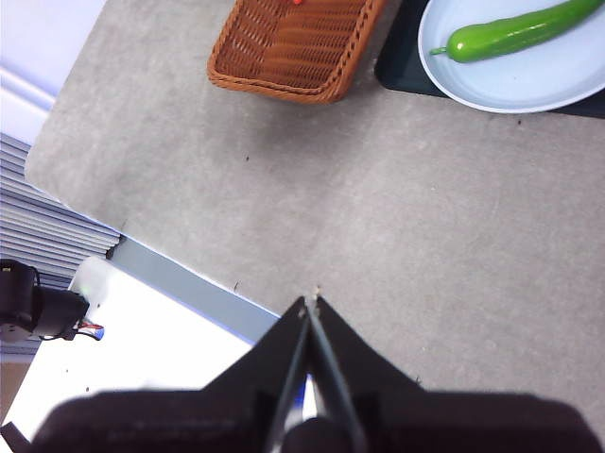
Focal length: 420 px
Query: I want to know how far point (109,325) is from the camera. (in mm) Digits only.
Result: 547
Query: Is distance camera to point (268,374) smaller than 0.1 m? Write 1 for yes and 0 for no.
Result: 1
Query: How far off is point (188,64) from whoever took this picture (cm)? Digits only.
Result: 63.0
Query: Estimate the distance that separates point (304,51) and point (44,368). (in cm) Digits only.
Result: 54.1
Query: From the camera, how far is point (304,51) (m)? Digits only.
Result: 0.515
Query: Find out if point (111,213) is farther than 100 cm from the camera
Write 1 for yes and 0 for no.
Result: 0
